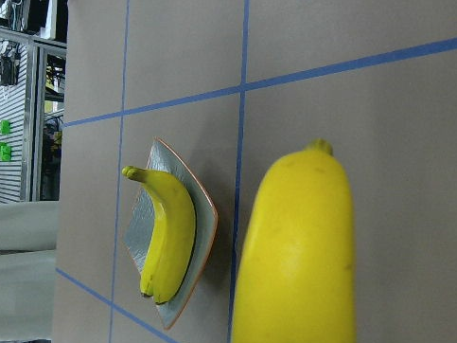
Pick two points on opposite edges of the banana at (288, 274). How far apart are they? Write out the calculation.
Physical size ~ 3.4 cm
Opposite edges: (238, 274), (353, 274)
Size in the image = 353 - 238 = 115 px
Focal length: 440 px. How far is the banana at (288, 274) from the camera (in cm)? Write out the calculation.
Depth = focal length * physical size / size in the image = 440 * 3.4 / 115 = 13.0 cm
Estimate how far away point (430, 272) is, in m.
0.388
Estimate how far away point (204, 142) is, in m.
0.671
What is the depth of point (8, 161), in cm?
185.8
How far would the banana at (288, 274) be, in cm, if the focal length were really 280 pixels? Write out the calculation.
Depth = focal length * physical size / size in the image = 280 * 3.4 / 115 = 8.3 cm
